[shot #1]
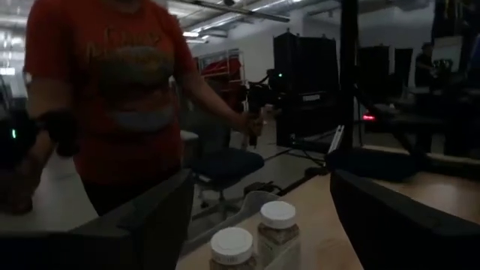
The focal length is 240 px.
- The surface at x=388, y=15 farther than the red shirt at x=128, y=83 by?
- Something like 12.3 ft.
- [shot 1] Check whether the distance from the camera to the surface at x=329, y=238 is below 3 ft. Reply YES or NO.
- YES.
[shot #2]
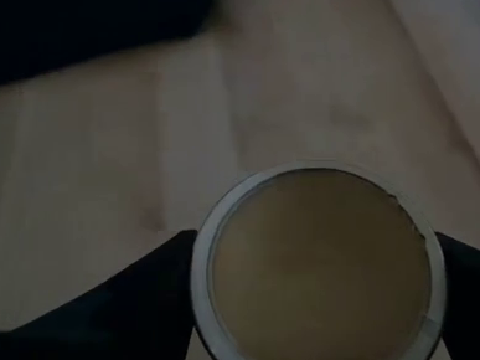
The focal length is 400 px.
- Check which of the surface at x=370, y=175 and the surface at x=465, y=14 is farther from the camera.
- Probably the surface at x=465, y=14.
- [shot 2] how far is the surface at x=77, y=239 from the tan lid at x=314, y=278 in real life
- Close to 0.6 ft.
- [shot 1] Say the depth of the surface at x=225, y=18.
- Maybe 16.6 ft.
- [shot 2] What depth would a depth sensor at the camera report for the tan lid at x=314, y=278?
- Its depth is about 0.3 ft.
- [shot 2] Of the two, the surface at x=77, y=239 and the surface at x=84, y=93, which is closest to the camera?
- The surface at x=77, y=239 is the nearer one.
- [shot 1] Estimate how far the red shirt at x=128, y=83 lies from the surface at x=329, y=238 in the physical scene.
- About 2.0 ft, straight-line.
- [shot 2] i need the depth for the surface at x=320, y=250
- I'd estimate 0.3 ft.
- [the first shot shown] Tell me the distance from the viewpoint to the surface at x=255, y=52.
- Roughly 16.4 ft from the viewpoint.
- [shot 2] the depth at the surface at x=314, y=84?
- Its depth is about 0.9 ft.
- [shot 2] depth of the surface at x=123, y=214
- About 0.8 ft.
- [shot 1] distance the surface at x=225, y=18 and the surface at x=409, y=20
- I'd say 11.2 ft.
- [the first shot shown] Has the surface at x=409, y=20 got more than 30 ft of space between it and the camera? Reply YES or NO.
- NO.
